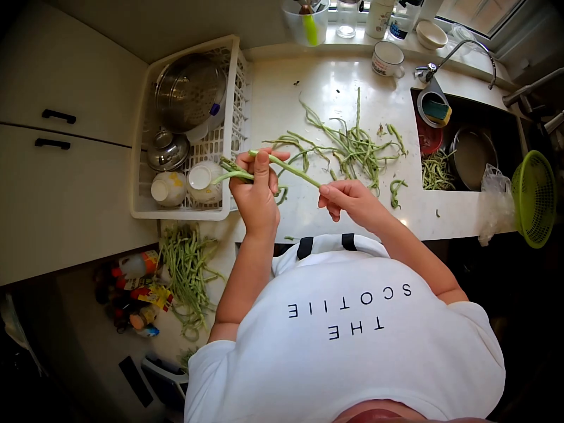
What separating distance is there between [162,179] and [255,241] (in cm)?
40.1

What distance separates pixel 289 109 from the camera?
23.01 inches

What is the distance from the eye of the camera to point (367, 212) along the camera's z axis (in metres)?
0.327

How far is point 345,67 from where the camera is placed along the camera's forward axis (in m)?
0.540

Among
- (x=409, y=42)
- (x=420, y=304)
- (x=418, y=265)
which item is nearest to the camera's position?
(x=420, y=304)

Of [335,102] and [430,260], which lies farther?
[335,102]

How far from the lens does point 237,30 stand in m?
0.445

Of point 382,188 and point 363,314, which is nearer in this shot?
point 363,314

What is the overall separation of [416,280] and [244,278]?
261mm

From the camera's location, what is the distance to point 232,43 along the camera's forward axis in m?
0.450

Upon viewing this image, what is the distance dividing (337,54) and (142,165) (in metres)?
0.729

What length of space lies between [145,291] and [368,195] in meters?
0.818

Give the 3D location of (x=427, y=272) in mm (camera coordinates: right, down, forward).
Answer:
(259, 110, 312)

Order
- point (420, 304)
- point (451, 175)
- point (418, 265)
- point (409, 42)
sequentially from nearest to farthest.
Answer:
point (420, 304)
point (418, 265)
point (409, 42)
point (451, 175)

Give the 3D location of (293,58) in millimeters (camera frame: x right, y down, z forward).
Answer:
(31, -489, 566)

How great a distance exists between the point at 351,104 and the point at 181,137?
1.669 feet

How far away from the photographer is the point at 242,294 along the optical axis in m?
0.341

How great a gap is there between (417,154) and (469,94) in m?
0.335

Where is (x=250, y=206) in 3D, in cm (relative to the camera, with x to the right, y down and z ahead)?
(-4.5, -0.8, 30.0)

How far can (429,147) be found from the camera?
70.0cm

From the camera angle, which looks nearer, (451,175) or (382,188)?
(382,188)

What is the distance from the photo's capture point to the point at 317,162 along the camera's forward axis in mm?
577

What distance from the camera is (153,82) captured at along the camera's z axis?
51.3cm
